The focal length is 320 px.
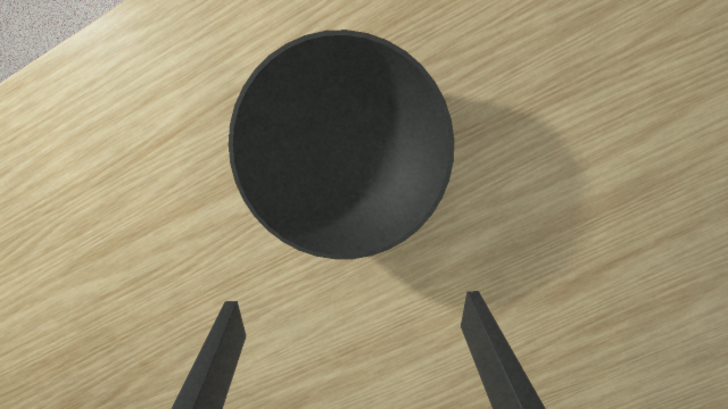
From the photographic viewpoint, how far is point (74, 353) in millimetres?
299

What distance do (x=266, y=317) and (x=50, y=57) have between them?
265 mm

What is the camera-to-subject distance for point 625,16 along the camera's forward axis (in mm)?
229

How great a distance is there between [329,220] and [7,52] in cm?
141.9

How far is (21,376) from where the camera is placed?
0.306 metres

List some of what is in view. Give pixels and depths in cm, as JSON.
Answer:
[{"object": "bowl", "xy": [341, 144], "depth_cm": 24.9}]

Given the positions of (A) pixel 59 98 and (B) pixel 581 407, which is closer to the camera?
(A) pixel 59 98

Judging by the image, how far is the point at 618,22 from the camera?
229 millimetres

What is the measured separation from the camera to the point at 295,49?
7.85 inches

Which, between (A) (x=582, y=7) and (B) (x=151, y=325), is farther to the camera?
(B) (x=151, y=325)

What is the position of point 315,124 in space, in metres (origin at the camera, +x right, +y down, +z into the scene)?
(-0.037, -0.061, 0.247)

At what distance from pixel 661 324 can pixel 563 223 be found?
125 millimetres

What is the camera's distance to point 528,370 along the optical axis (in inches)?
11.22

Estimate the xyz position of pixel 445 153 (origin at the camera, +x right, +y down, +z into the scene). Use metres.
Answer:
(0.052, -0.033, 0.210)

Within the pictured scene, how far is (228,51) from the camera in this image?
0.798ft

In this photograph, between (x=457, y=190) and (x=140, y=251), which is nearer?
(x=457, y=190)

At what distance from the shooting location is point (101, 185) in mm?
267

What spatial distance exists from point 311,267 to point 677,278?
11.78 inches
